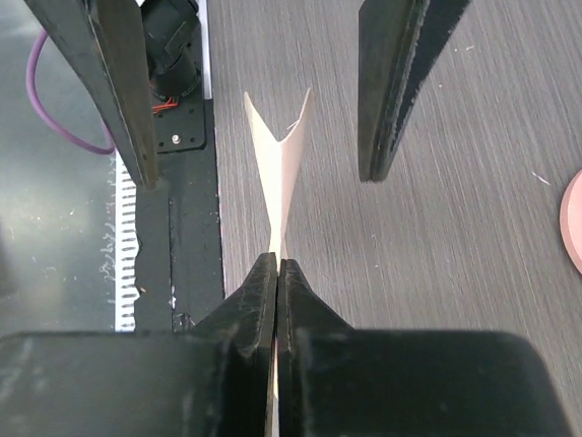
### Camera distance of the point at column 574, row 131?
18.3 inches

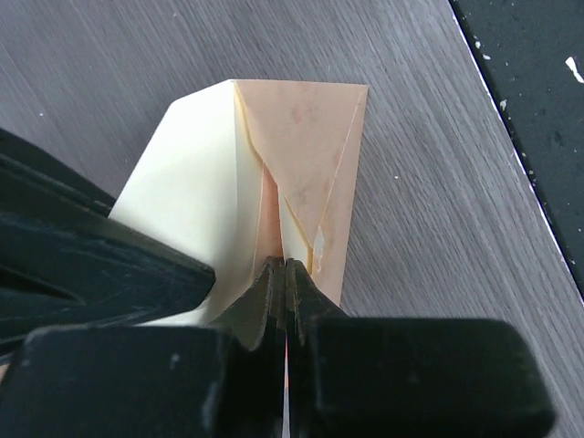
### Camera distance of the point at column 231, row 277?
4.7 inches

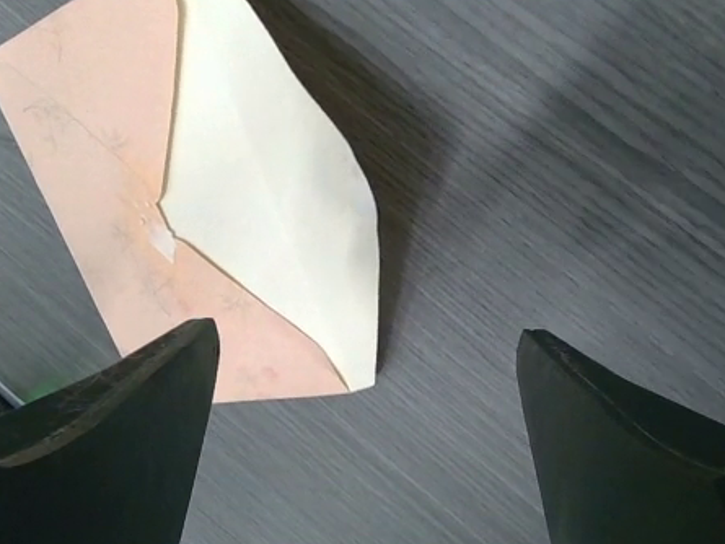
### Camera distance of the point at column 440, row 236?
7.8 inches

